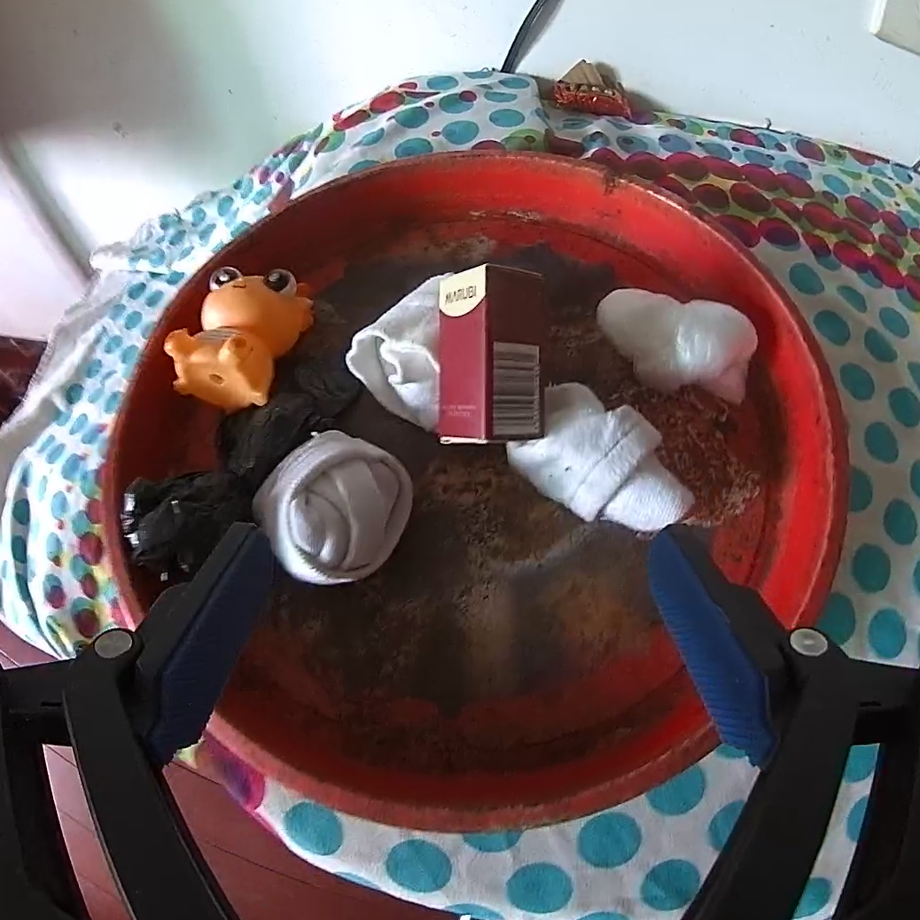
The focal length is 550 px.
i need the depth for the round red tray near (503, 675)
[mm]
184 mm
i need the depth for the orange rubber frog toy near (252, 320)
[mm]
239 mm
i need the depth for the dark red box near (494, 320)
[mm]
186 mm
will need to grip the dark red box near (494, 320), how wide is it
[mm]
37 mm
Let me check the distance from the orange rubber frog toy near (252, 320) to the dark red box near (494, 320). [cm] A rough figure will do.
12 cm
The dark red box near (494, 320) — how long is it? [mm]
61 mm
